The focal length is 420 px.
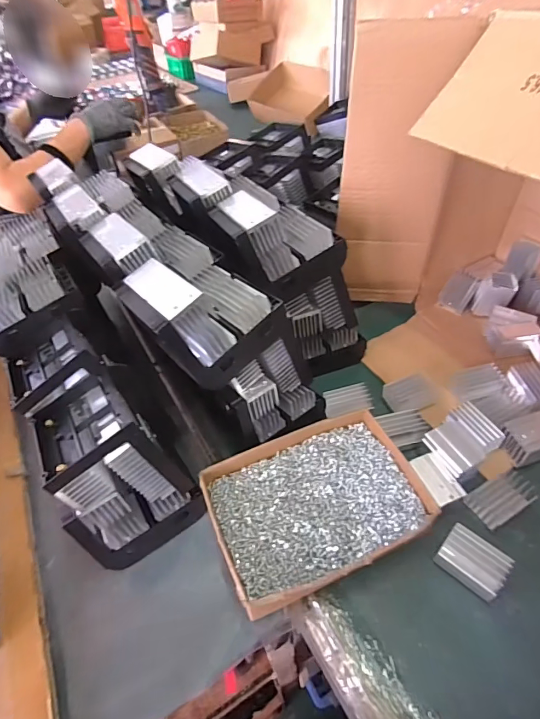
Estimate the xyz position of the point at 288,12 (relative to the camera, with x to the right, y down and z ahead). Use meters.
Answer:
(0.065, -1.231, 1.484)

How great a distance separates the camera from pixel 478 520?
0.432 meters

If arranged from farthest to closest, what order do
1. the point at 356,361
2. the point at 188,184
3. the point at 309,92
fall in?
1. the point at 309,92
2. the point at 356,361
3. the point at 188,184

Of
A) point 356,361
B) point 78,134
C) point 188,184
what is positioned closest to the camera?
point 188,184

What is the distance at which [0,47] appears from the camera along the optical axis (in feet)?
6.571

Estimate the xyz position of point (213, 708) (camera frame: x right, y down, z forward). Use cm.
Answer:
(-9.2, 57.1, 68.4)

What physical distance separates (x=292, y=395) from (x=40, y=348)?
29.1cm

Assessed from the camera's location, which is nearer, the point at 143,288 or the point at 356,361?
the point at 143,288

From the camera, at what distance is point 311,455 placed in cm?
47.3

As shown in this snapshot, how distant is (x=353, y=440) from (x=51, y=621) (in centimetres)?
36.3

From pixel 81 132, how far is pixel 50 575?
83.8 cm

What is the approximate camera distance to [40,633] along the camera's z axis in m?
0.388

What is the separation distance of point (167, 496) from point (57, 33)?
2339mm

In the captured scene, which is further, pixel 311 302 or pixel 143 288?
pixel 311 302

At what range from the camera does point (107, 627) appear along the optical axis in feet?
1.337

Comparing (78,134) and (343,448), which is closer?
(343,448)

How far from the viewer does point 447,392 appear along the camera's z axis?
53.7 cm

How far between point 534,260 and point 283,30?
141.5 centimetres

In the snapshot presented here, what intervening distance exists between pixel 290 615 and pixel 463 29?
1.953 ft

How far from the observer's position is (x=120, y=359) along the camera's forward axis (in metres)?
0.540

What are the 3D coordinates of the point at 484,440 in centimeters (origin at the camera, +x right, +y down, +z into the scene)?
(23.5, 8.9, 45.9)

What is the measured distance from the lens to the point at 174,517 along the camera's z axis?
446mm

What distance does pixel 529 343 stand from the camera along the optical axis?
560mm
